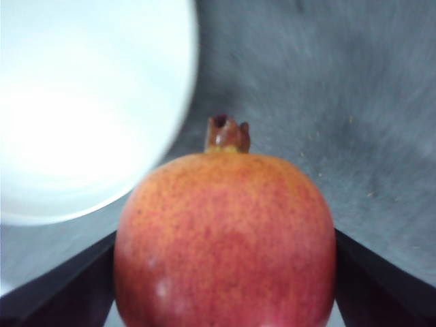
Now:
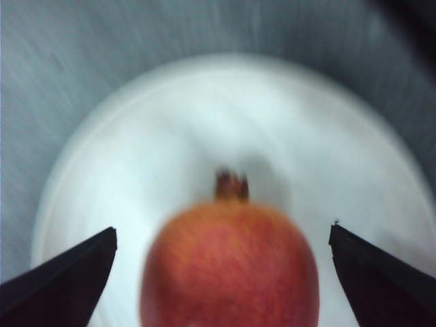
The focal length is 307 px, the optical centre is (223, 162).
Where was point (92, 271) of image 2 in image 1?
on the gripper
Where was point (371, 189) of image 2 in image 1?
out of view
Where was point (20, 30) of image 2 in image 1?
out of view
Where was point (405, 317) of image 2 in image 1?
on the gripper
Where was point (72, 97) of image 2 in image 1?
out of view
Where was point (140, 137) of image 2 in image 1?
out of view
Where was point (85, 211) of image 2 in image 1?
out of view
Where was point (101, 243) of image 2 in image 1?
on the gripper
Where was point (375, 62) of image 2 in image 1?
out of view
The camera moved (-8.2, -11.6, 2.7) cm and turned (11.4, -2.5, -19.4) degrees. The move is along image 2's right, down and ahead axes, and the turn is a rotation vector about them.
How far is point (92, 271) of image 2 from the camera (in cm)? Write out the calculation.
Same point in image 1: it moves with the camera, so can't triangulate
Depth by eye ~ 9.0 cm
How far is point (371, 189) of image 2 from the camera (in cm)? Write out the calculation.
Same point in image 1: out of view, so can't triangulate
Depth by eye ~ 16.4 cm
